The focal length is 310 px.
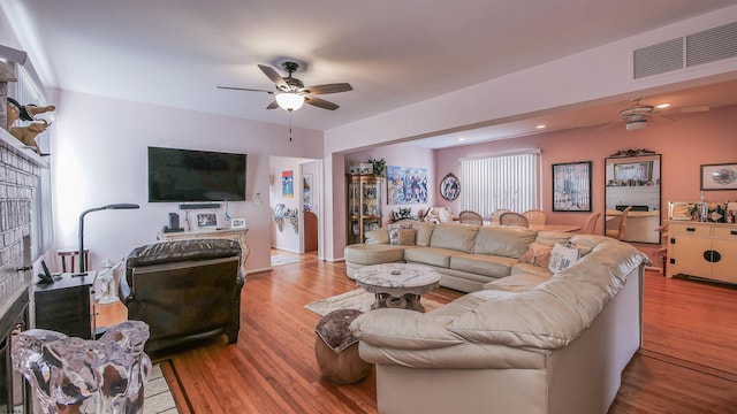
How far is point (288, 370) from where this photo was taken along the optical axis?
2.35 m

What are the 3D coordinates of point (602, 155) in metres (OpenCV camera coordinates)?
(4.27, -0.93, 5.71)

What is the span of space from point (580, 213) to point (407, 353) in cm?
609

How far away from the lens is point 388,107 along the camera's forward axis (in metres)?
4.69

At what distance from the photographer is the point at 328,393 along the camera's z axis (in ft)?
6.81

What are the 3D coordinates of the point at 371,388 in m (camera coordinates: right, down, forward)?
(0.02, 1.24, 2.14)

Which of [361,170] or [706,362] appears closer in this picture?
[706,362]

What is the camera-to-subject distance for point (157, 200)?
443cm

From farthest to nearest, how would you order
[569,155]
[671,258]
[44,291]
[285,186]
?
1. [285,186]
2. [569,155]
3. [671,258]
4. [44,291]

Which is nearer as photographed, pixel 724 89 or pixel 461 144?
pixel 724 89

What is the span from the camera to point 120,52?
112 inches

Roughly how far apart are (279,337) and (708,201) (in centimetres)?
638

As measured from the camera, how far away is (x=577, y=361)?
1.33 metres

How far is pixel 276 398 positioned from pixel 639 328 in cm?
288

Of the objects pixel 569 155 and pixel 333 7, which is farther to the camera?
pixel 569 155

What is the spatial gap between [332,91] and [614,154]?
5.40m

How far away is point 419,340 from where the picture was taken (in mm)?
1298

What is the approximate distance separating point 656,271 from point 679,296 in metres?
1.42

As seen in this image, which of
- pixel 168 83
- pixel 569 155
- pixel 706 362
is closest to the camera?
pixel 706 362

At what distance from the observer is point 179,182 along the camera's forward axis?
4.59 meters

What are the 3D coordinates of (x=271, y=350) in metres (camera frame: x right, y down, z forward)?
(-0.82, 1.21, 2.66)

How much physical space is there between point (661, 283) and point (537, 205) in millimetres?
2478

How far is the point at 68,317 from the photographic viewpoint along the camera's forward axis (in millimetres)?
2096
